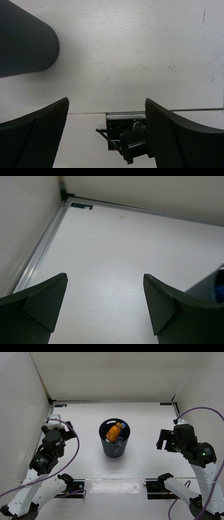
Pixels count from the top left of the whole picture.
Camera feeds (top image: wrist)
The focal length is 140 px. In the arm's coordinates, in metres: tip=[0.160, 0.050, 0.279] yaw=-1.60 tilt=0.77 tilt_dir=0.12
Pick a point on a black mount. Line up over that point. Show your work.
Black mount: at (134, 141)
Spot straight below the gripper: (122, 80)
Gap right in the image ≈ 0.038 m
Gap up in the image ≈ -0.121 m
Image right, in the arm's axes = (cos(yaw), sin(yaw)) = (cos(-1.60), sin(-1.60)) = (-0.029, -1.000)
Image up, in the arm's axes = (-sin(yaw), cos(yaw)) = (1.000, -0.029)
Move = gap right × image right + gap up × image up = 0.038 × (-0.029, -1.000) + (-0.121) × (1.000, -0.029) = (-0.122, -0.034) m
Goal = tip + move = (0.160, 0.050) + (-0.122, -0.034) = (0.038, 0.016) m
Distance to move = √((-0.122)² + (-0.034)²) = 0.127 m
Lined up to begin with (within 0.02 m)? 0.127 ≥ 0.02, so no
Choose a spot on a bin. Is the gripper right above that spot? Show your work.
Bin: at (24, 42)
Spot straight below the gripper: (122, 80)
Gap right in the image ≈ -0.169 m
Gap up in the image ≈ 0.083 m
Image right, in the arm's axes = (cos(yaw), sin(yaw)) = (cos(-1.60), sin(-1.60)) = (-0.029, -1.000)
Image up, in the arm's axes = (-sin(yaw), cos(yaw)) = (1.000, -0.029)
Move = gap right × image right + gap up × image up = -0.169 × (-0.029, -1.000) + 0.083 × (1.000, -0.029) = (0.088, 0.167) m
Goal = tip + move = (0.160, 0.050) + (0.088, 0.167) = (0.248, 0.217) m
Distance to move = √(0.088² + 0.167²) = 0.189 m
Lined up (within 0.02 m)? 0.189 ≥ 0.02, so no
